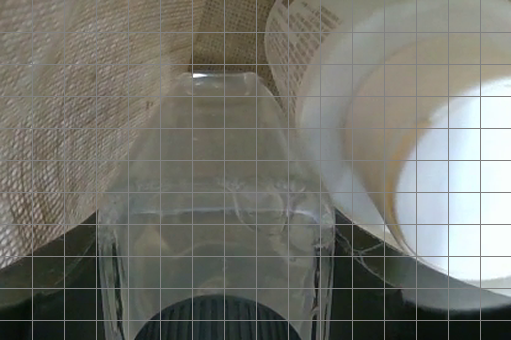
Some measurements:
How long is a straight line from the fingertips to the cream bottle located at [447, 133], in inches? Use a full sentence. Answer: The gap from the gripper tips to the cream bottle located at [447, 133] is around 3.0 in.
